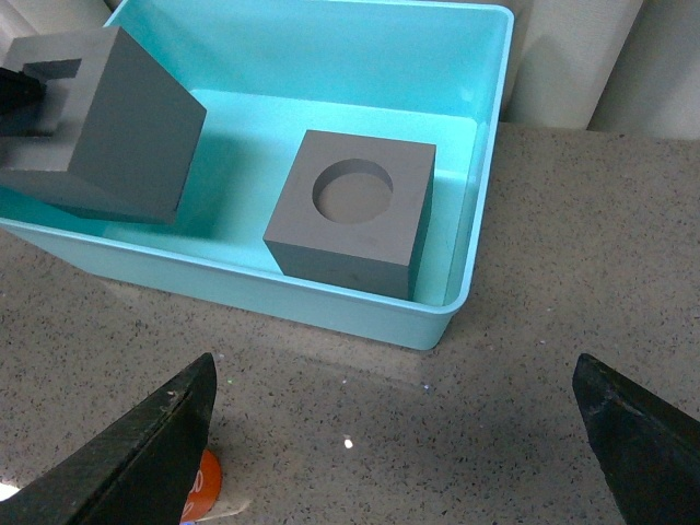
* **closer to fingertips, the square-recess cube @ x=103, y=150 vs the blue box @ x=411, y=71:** square-recess cube
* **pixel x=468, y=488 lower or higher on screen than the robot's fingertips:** lower
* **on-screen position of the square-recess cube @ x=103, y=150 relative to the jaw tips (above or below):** above
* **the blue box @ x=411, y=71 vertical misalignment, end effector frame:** up 3.0 cm
